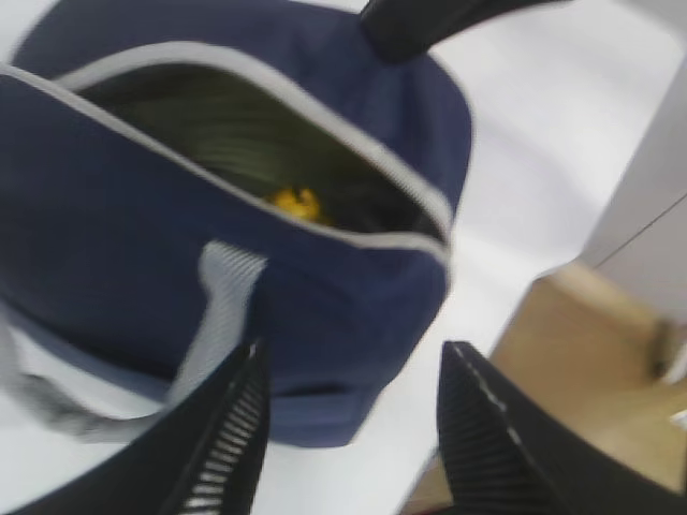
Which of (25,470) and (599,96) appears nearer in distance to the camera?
(25,470)

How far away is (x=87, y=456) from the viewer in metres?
0.303

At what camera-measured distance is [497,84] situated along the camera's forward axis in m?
0.506

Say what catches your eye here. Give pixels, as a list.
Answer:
- grey handle (220, 311)

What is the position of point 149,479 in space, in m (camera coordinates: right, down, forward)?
(-0.025, 0.030, 0.068)

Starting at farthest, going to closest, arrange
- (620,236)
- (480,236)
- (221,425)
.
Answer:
(620,236) → (480,236) → (221,425)

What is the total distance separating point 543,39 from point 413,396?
40.2 centimetres

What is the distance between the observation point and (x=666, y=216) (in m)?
1.054

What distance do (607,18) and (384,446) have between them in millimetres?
528

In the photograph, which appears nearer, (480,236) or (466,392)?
(466,392)

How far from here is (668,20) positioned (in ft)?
1.993

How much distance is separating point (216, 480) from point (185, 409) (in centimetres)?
1.4

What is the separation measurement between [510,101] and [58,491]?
1.641 feet

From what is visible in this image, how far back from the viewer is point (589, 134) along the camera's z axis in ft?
1.634

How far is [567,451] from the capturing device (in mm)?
75

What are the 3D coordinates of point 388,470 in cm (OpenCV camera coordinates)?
(2.5, 14.1, 32.6)

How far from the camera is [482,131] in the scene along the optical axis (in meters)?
0.473

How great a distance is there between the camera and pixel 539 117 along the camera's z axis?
49.6 cm
